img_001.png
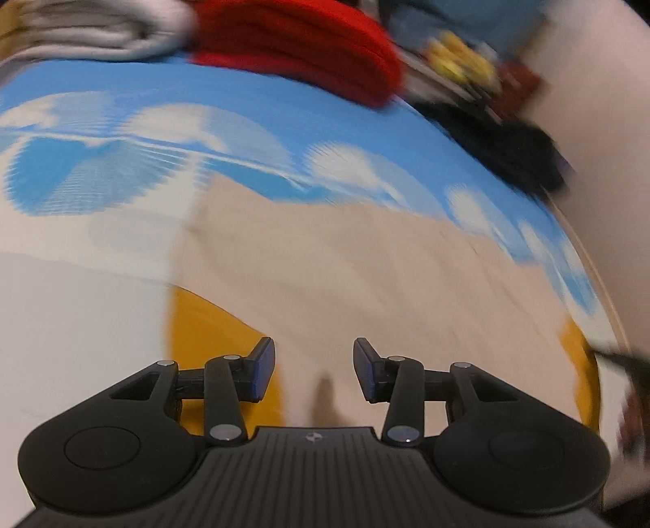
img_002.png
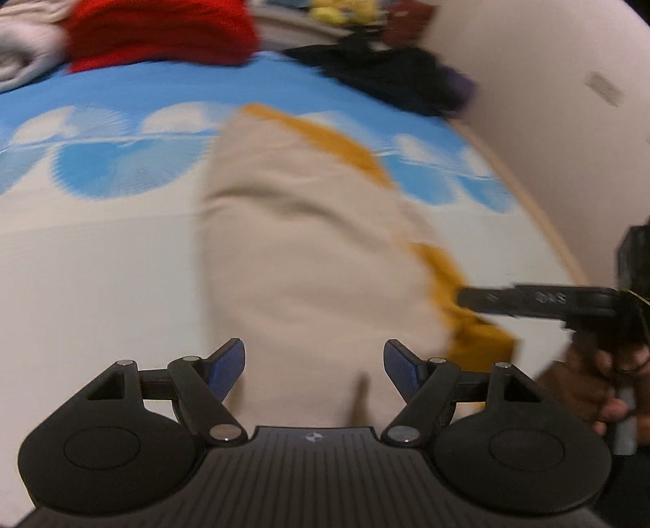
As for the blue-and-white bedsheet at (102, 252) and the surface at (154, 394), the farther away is the blue-and-white bedsheet at (102, 252).
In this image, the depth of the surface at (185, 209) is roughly 0.337 meters.
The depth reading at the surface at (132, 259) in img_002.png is 0.272 meters.
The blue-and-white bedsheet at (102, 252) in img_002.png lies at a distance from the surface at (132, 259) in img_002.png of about 0.040 meters.
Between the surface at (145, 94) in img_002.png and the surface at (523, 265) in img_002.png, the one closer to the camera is the surface at (145, 94) in img_002.png.
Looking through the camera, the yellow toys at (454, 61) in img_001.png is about 1.100 meters away.
